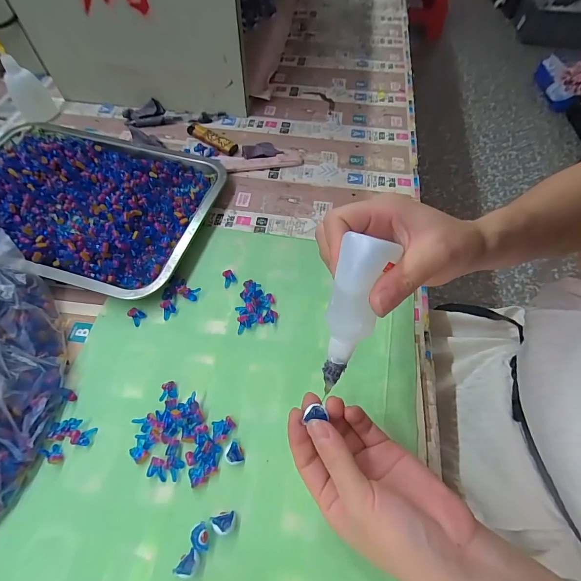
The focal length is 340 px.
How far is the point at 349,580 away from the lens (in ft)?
0.747

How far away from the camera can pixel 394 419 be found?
284 millimetres

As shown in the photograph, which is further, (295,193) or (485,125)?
(485,125)

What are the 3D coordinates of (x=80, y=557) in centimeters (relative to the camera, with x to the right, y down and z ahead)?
(-14.7, 18.7, 23.6)

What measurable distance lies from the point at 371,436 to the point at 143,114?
52.7 cm

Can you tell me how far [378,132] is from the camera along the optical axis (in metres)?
0.492

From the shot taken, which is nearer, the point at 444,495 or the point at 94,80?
the point at 444,495

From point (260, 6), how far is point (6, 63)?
0.489 meters

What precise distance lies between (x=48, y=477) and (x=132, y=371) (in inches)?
3.72

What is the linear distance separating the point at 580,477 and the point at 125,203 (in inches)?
18.68

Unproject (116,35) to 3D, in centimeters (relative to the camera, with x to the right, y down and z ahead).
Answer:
(-22.9, -33.5, 44.0)

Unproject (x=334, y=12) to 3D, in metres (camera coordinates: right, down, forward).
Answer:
(0.093, -0.590, 0.716)

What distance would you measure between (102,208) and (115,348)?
0.168 meters

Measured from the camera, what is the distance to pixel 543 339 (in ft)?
0.965

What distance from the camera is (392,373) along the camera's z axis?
300mm

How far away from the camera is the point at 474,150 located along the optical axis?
1645 mm

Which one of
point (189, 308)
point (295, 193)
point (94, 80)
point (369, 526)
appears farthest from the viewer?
point (94, 80)

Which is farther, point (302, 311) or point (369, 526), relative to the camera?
point (302, 311)

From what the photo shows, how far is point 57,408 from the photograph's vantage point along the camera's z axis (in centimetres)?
28.4

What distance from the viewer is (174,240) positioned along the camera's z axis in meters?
0.370

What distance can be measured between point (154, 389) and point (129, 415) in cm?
2.7

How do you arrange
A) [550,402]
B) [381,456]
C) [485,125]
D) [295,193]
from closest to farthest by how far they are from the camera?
[381,456] → [550,402] → [295,193] → [485,125]

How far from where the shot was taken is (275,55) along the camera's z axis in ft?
2.045
